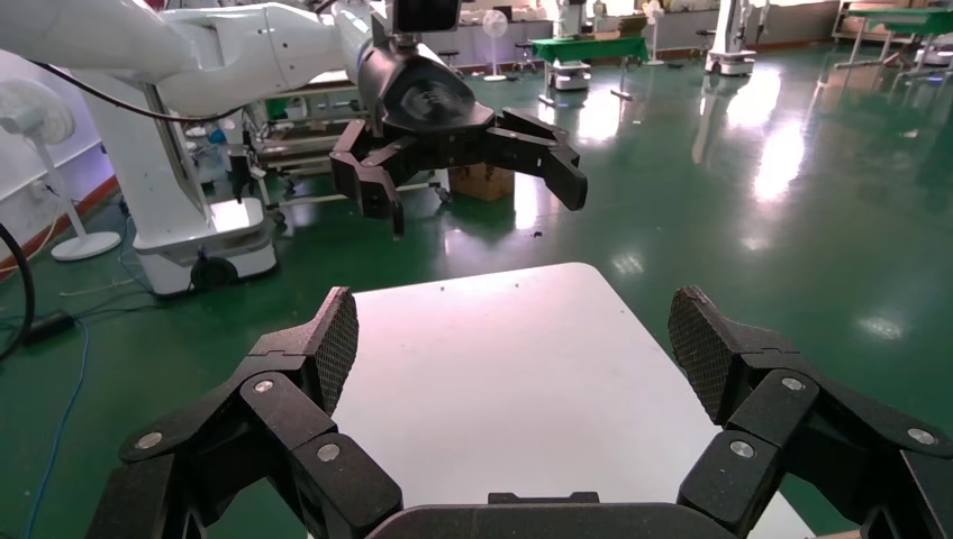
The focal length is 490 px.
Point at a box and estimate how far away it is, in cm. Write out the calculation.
Position in the image: (481, 180)
Edges: (450, 182), (514, 182)
Apparent span = 514 - 450 = 64 px
Real span: about 40.8 cm
Distance from the camera = focal length * real span / apparent span = 490 * 40.8 / 64 = 312.4 cm
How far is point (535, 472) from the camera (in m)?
0.636
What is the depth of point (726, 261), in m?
2.304
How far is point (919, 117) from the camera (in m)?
4.071
